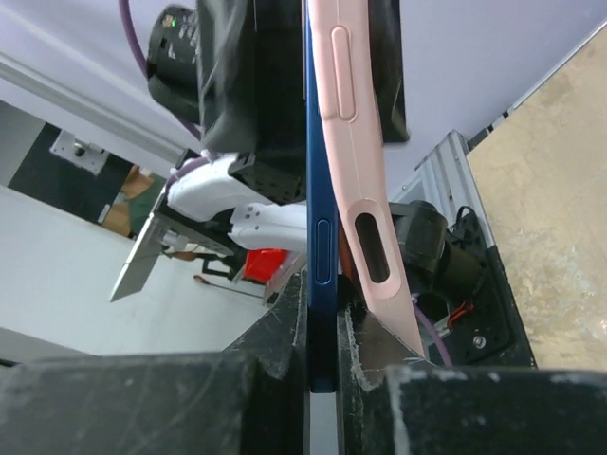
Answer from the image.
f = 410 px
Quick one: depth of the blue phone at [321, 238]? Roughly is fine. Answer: about 10 cm
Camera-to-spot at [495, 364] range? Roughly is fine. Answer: about 41 cm
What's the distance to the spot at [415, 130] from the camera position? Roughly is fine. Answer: about 68 cm
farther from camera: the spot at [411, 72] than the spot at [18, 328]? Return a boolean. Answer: false
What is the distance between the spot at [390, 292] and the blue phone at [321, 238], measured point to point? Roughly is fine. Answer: about 2 cm
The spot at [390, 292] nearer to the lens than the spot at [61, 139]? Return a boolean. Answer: true
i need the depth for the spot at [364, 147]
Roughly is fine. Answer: about 9 cm
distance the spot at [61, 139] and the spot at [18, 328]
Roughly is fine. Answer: about 166 cm
